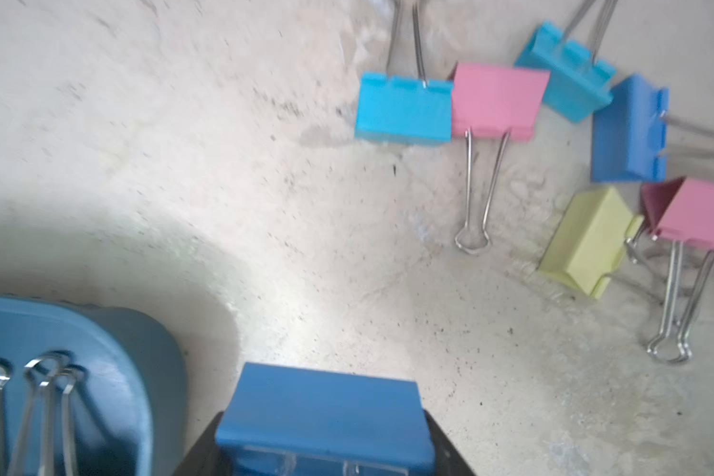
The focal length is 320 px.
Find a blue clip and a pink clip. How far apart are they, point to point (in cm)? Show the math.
Blue clip: at (628, 125), depth ≈ 17.6 cm
Pink clip: at (497, 96), depth ≈ 18.0 cm
Offset in the image plane ≈ 7.2 cm
Depth offset = 18.0 - 17.6 = 0.4 cm
Distance = sqrt(offset in the image plane^2 + depth offset^2) = sqrt(7.2^2 + 0.4^2) = 7.2 cm
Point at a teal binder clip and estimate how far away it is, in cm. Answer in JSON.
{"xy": [405, 108], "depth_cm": 17.7}
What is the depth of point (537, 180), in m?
0.198
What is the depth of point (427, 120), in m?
0.176
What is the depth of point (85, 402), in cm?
19.0
